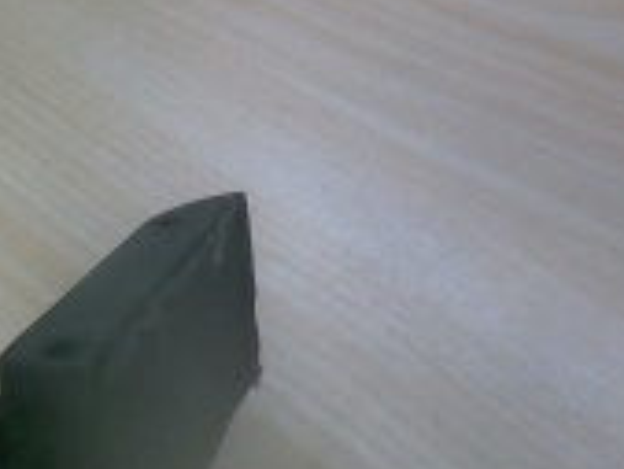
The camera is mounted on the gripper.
Between the spot at (101,35) and the spot at (319,271), the object deeper in the scene is the spot at (101,35).
In camera coordinates, the spot at (415,216) has a depth of 142 millimetres.
The spot at (611,112) appears at a camera distance of 142 millimetres.
